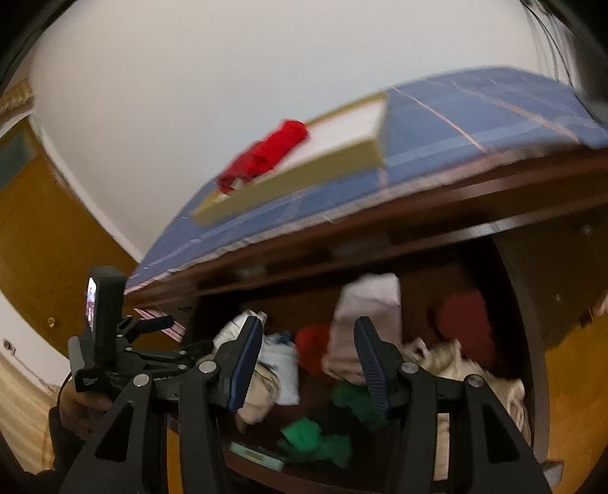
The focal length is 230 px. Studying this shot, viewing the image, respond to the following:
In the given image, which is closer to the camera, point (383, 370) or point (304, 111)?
point (383, 370)

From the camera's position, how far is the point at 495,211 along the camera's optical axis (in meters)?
0.12

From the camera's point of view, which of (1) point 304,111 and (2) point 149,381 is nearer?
(2) point 149,381

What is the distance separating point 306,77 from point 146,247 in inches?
54.19

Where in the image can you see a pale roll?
(368,298)

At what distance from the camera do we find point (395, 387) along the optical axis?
6.9 cm

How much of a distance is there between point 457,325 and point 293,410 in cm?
20.5

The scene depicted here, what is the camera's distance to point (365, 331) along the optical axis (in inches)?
3.93

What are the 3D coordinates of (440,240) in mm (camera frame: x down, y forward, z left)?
(-15, 148, -95)

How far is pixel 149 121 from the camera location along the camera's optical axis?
64.6 cm

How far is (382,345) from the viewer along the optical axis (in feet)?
0.29

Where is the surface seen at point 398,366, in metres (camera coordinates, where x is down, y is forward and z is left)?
(0.039, 0.076, -0.034)

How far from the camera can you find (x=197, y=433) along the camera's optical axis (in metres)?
0.04

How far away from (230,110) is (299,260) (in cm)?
68.2

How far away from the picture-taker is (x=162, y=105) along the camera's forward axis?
597mm

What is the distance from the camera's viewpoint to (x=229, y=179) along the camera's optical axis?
363mm

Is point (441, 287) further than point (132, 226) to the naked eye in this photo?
No

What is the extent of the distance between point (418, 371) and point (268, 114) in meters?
0.75
